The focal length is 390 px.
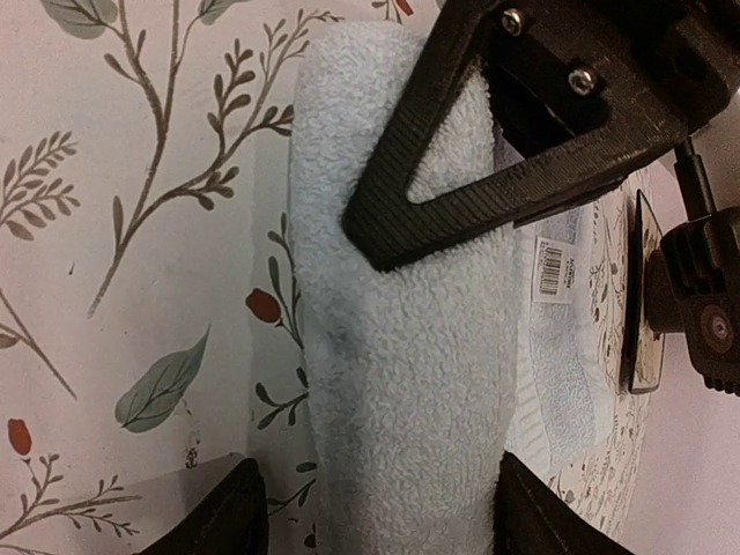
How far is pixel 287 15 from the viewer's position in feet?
0.338

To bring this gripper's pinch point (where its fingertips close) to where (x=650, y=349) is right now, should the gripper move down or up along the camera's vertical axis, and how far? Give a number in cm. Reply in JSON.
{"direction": "down", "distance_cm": 4.3}

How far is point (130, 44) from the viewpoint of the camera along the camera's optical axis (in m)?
0.074

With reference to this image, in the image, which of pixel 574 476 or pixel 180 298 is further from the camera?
pixel 574 476

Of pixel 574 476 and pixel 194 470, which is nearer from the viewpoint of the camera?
pixel 194 470

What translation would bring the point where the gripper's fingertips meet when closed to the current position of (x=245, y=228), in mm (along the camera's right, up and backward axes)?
(-33, 64, -3)

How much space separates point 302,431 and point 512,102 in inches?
4.35

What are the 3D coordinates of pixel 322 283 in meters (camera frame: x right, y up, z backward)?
(-0.011, -0.002, -0.089)

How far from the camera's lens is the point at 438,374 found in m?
0.084

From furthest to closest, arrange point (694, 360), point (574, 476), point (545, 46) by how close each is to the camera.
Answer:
1. point (574, 476)
2. point (694, 360)
3. point (545, 46)

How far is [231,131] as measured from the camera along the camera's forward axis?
0.093 metres

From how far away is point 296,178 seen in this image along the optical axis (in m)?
0.091

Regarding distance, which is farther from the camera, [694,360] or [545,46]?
[694,360]

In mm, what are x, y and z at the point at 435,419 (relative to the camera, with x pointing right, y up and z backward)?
(14, -32, -84)

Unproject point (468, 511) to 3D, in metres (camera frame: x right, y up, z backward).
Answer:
(0.024, -0.058, -0.083)

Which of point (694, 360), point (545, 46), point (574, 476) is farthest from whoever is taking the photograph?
point (574, 476)

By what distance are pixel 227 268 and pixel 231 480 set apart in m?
0.051

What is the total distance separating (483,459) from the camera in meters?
0.085

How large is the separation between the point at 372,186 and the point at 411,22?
4.10 inches

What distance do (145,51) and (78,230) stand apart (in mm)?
47

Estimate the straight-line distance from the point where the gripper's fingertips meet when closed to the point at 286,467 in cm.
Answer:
2.7

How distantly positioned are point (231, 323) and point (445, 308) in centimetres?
5.2

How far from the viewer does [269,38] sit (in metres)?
0.099

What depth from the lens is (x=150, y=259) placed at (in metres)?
0.080

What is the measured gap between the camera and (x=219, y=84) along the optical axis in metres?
0.090

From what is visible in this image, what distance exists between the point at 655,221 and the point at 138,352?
52.6 cm

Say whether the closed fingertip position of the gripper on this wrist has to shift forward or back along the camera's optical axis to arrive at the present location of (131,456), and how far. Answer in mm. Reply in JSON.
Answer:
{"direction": "back", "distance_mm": 19}
